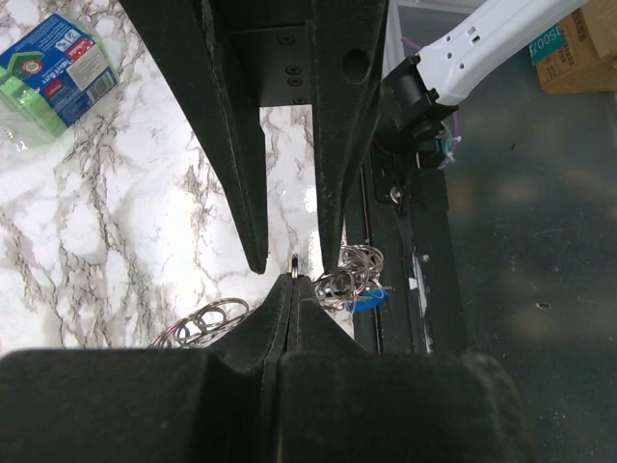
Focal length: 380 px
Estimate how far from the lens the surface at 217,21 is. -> That's 4.4 inches.
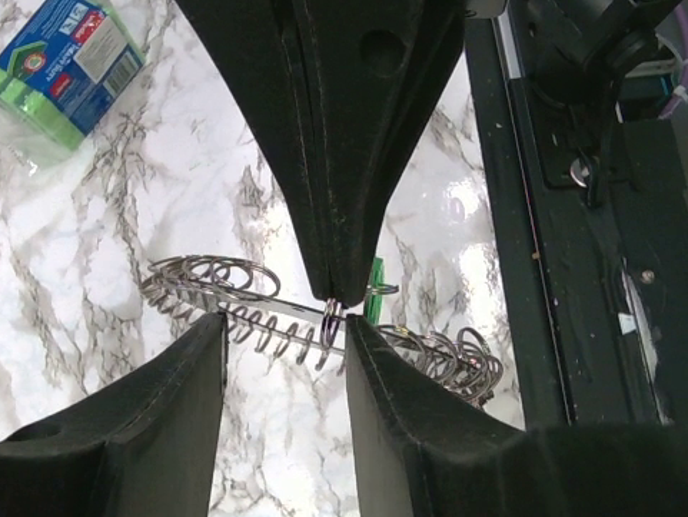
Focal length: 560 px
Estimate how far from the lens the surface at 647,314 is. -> That's 18.0 inches.
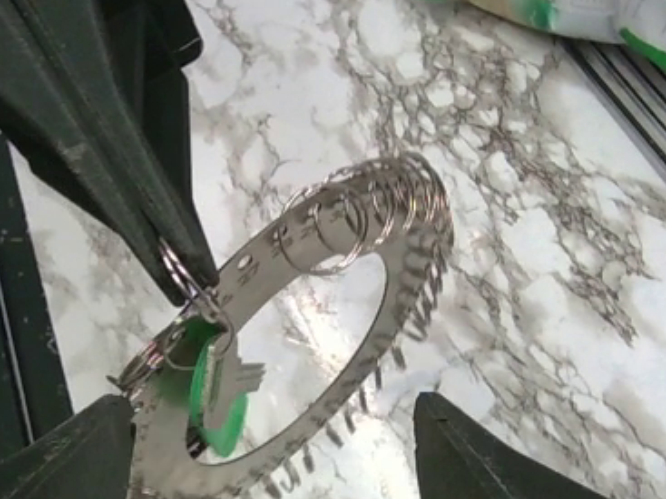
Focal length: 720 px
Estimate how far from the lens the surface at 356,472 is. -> That's 18.0 inches.
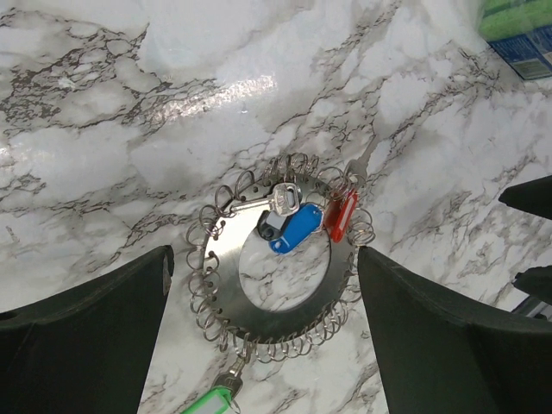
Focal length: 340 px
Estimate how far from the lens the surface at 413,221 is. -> That's 13.6 inches.
